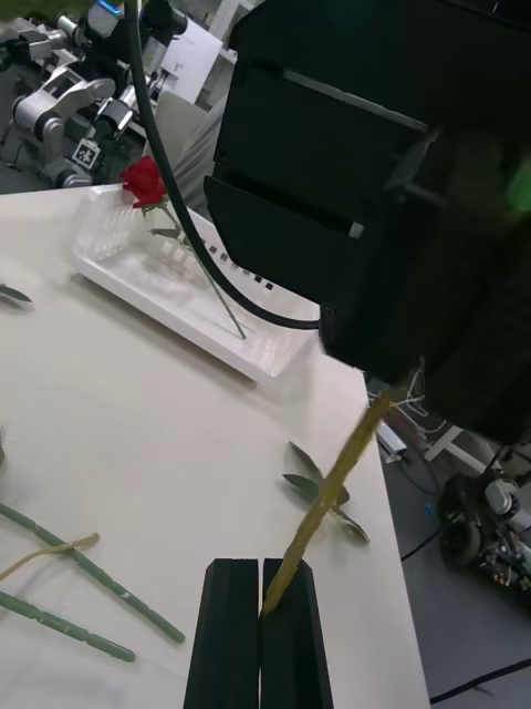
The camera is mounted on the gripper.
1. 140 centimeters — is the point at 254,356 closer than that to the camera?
yes
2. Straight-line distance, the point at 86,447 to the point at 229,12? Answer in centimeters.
Somewhere around 554.7 centimeters.
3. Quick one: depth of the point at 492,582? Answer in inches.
Close to 86.5 inches.
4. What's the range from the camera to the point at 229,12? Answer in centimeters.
It's about 452.2 centimeters away.
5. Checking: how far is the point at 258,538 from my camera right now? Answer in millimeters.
Around 414 millimeters.
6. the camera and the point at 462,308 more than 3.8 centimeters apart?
yes
